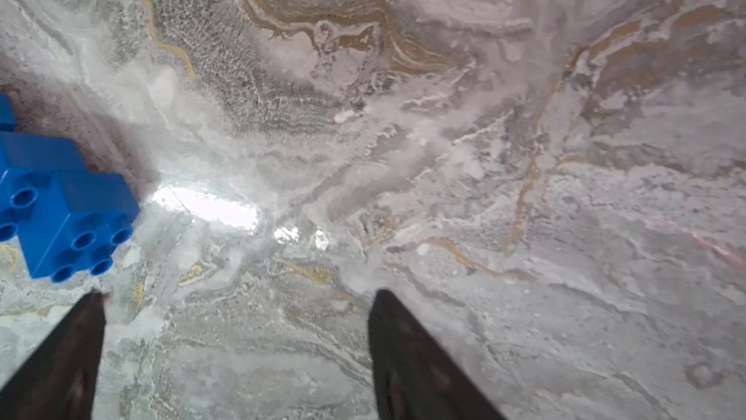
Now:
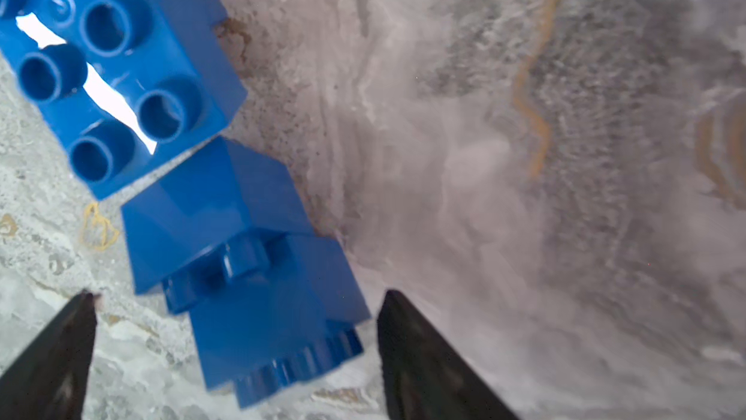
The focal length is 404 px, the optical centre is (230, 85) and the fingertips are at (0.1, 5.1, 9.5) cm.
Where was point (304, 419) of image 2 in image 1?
[184, 303]
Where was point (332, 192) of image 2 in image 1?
[109, 149]
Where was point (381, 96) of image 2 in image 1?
[99, 81]
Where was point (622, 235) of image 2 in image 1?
[254, 82]
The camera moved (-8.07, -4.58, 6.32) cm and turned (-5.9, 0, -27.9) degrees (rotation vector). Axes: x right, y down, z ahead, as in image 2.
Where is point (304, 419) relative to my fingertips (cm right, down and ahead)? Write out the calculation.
In image 1: (184, 303)
Lens distortion: small
Without the rotation = (184, 303) rotated by (5.9, 0, 27.9) degrees = (103, 210)
Shift in y = 210 − 419 = -209 px
Pixels from centre = 210 − 85 = 125 px
Depth = (focal length × move down − pixels from centre × move ahead) ÷ shift = (404 × (-4.58) − 125 × 6.32) ÷ (-209) = (-1850.32 − 790) ÷ (-209) = -2640.32 ÷ (-209) = 12.6 cm
Right of the camera ≈ 2.3 cm
Down from the camera ≈ 9.7 cm
From the fingertips = (right, down, depth) − fingertips = (2.3, 9.7, 12.6) − (0.1, 5.1, 9.5) = (2.2, 4.6, 3.1) cm
Would the fingertips close on that exact spot? no
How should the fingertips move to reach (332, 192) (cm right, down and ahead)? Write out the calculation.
In image 1: (109, 149)
Lens distortion: small
Without the rotation = (109, 149) rotated by (5.9, 0, 27.9) degrees = (103, 45)
Shift in x = 103 − 332 = -229 px
Pixels from centre = 103 − 230 = -127 px
Depth = (focal length × move right − pixels from centre × move ahead) ÷ shift = (404 × (-8.07) − (-127) × 6.32) ÷ (-229) = (-3260.28 − (-802.64)) ÷ (-229) = -2457.64 ÷ (-229) = 10.7 cm
Right of the camera = (x − centre x) × depth ÷ focal length = (332 − 230) × 10.7 ÷ 404 = 2.7 cm
Down from the camera = (y − centre y) × depth ÷ focal length = (192 − 85) × 10.7 ÷ 404 = 2.8 cm
From the fingertips = (right, down, depth) − fingertips = (2.7, 2.8, 10.7) − (0.1, 5.1, 9.5) = (2.6, -2.3, 1.2) cm
Would the fingertips close on that exact spot? no
